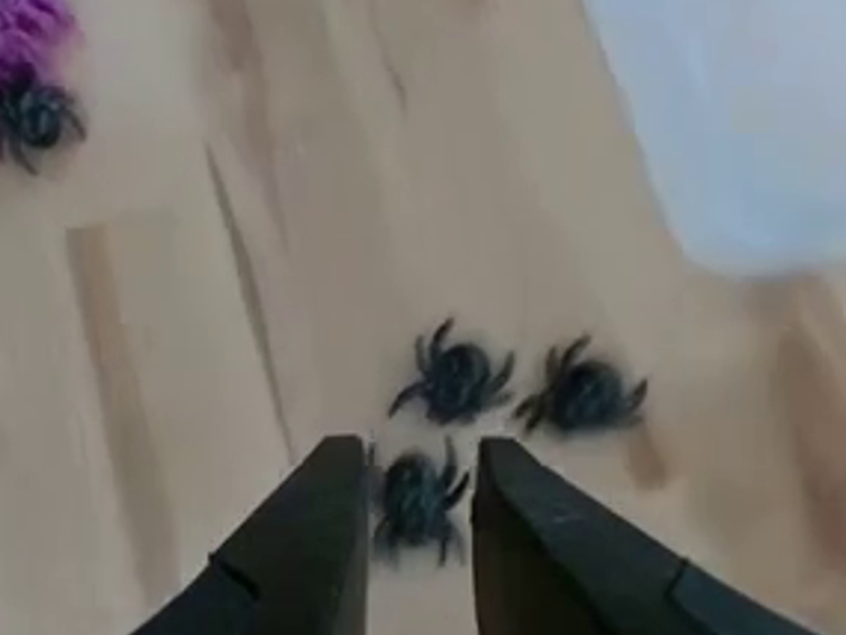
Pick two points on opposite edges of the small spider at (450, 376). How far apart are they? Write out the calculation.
Actual size ~ 2.4 cm
Opposite edges: (417, 364), (508, 399)
Size in pixels = sqrt((508 - 417)**2 + (399 - 364)**2) = 97 px
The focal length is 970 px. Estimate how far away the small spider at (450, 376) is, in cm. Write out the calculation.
Distance = focal length * actual size / size in pixels = 970 * 2.4 / 97 = 24.0 cm
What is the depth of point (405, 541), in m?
0.23
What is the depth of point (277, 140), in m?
0.26
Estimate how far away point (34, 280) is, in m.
0.26
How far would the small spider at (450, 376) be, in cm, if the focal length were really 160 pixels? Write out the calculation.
Distance = focal length * actual size / size in pixels = 160 * 2.4 / 97 = 4.0 cm
